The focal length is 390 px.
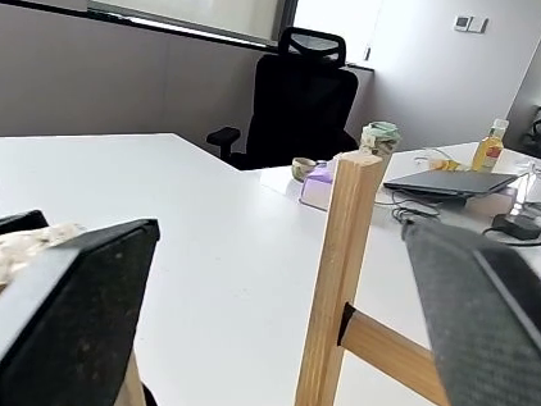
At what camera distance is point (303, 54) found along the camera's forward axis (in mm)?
1693

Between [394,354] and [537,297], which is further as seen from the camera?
[394,354]

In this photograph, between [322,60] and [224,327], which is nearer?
[224,327]

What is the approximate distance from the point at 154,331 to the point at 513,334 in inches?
14.37

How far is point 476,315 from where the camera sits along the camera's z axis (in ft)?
0.225

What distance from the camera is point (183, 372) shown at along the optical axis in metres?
0.339

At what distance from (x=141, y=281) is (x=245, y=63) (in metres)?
1.697

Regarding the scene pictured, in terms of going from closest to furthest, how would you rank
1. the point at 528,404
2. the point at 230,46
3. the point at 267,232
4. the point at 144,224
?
the point at 528,404
the point at 144,224
the point at 267,232
the point at 230,46

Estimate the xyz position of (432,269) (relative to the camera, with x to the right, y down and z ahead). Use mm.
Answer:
(37, 15, 86)

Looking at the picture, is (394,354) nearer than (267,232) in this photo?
Yes

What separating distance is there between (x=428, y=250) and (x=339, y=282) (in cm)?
10.7

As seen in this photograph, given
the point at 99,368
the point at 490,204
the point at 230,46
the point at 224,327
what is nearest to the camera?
the point at 99,368

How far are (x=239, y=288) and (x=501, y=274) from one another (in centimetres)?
41.0

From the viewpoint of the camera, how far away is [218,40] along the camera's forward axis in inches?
61.12

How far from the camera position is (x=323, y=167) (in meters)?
0.768

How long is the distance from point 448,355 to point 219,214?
0.556m

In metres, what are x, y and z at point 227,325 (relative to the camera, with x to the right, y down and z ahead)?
(-0.043, 0.126, 0.400)

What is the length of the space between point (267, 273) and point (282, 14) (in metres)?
1.711

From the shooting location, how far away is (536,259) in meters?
0.693

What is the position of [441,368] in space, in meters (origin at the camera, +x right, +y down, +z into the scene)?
(0.037, 0.036, 0.082)

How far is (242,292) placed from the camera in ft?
1.485

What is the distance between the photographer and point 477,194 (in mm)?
829

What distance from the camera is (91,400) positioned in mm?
73
